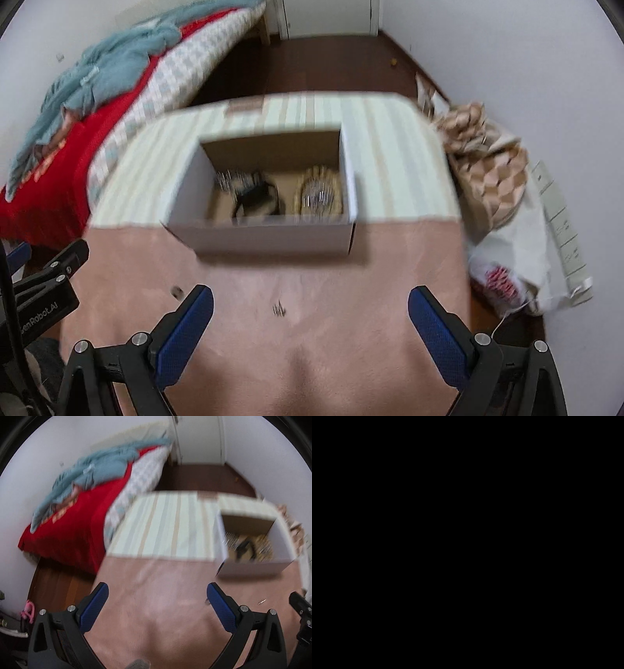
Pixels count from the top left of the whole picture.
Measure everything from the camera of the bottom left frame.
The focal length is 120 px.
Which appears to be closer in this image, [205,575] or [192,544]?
[205,575]

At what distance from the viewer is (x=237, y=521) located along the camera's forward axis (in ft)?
0.761

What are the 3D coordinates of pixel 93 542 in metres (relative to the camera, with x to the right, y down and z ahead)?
(-0.219, -0.020, 0.373)

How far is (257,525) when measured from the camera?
0.219 metres

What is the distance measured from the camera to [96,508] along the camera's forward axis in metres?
0.371

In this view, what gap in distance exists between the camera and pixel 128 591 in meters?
0.244

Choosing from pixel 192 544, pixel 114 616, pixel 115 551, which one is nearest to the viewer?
pixel 114 616

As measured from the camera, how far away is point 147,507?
1.304 ft

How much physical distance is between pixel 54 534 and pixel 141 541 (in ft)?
1.584

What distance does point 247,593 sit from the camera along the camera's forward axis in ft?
0.598

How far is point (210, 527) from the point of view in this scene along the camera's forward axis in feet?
0.978

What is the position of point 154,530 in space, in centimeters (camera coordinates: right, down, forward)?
(-0.7, -5.0, 32.9)

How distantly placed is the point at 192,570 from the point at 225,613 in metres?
0.179

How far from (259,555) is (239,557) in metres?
0.065

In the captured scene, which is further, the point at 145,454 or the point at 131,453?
the point at 145,454

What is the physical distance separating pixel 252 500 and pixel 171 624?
48.8 centimetres

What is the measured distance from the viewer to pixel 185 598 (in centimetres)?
21.3
